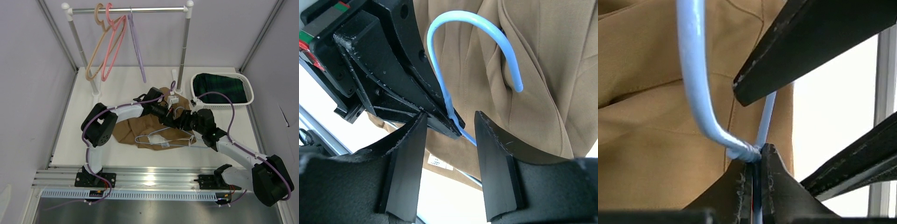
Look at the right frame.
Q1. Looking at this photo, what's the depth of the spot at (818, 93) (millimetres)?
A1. Somewhere near 287 millimetres.

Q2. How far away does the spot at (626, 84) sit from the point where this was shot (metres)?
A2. About 0.181 metres.

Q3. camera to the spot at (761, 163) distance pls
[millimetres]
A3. Maybe 121 millimetres.

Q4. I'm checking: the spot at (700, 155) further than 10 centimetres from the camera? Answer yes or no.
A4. yes

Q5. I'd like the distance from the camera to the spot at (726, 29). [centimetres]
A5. Around 23.1 centimetres.

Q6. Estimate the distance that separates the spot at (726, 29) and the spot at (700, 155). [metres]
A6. Straight line: 0.086 metres.

